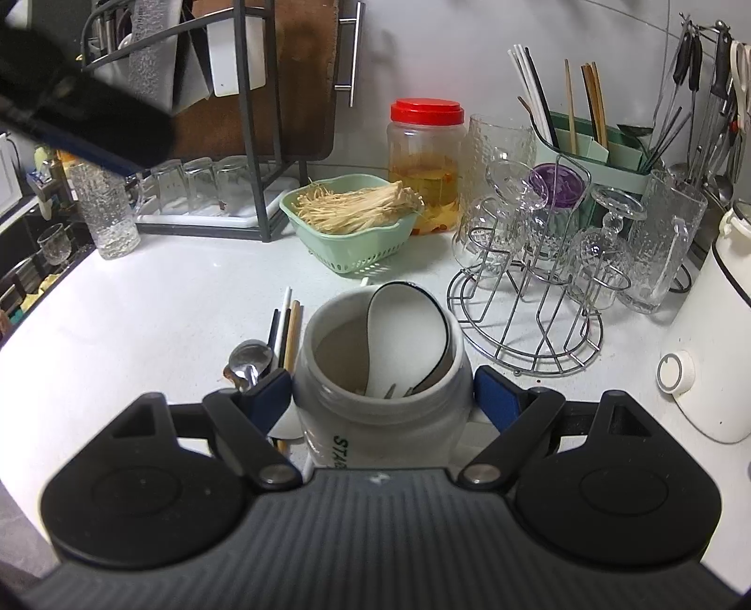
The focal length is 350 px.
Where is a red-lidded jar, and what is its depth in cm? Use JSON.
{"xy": [426, 132], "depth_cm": 37.4}
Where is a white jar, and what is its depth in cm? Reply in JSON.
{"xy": [350, 430], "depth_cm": 10.5}
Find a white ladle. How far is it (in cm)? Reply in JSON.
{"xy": [408, 329], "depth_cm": 13.6}
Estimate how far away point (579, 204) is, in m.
0.278
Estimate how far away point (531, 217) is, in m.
0.287
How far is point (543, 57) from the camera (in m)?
0.351
